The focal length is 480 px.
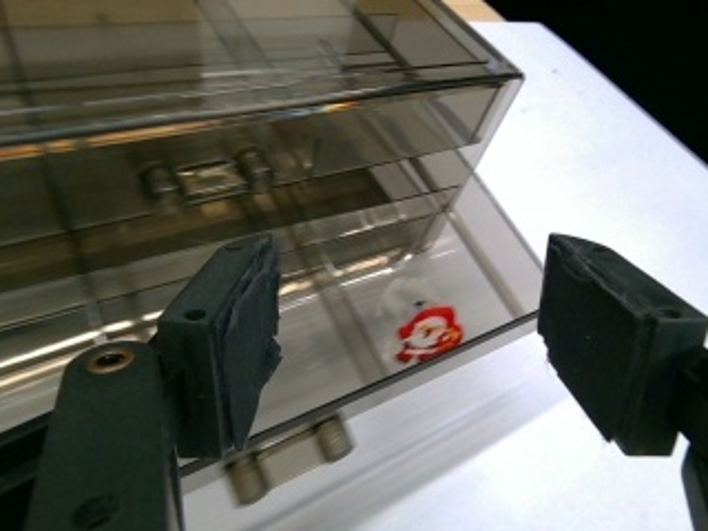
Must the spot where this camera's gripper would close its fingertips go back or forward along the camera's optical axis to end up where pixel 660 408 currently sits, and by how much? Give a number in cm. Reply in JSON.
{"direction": "back", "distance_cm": 3.9}

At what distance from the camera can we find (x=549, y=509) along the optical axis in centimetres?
18.4

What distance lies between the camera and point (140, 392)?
0.066 metres

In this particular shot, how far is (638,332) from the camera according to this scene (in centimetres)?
7.1

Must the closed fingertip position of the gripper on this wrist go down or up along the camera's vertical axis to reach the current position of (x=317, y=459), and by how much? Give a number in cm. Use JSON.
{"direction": "down", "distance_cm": 4.6}

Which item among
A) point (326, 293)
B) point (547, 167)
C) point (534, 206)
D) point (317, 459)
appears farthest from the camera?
point (547, 167)

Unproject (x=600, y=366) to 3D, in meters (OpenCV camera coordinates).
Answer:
(0.043, 0.018, 0.082)

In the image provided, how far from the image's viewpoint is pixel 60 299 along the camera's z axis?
0.192m

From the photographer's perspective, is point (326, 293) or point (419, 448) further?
point (326, 293)

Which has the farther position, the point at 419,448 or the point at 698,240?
the point at 698,240

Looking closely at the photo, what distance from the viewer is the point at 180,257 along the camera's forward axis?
21.5 cm

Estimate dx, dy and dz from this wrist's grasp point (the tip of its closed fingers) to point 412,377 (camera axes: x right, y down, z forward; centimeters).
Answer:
(0.2, 2.6, 3.0)

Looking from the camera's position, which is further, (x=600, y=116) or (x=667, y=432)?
(x=600, y=116)

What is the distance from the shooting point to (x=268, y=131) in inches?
5.28

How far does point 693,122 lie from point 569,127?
568 millimetres

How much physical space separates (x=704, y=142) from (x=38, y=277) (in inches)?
35.65

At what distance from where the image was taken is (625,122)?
1.267 ft

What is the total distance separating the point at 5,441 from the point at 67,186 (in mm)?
71

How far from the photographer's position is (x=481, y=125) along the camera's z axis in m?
0.182

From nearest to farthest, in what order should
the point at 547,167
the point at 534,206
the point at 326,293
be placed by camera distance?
1. the point at 326,293
2. the point at 534,206
3. the point at 547,167

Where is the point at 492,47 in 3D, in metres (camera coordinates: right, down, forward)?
(0.051, -0.081, 0.175)

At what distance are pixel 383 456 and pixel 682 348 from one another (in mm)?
134

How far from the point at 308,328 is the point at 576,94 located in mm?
327

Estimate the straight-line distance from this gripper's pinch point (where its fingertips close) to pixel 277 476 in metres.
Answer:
0.062

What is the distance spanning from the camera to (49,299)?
0.191 m

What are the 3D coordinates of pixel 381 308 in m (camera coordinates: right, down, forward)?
(0.013, 0.020, 0.222)

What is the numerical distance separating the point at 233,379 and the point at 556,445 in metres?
0.173
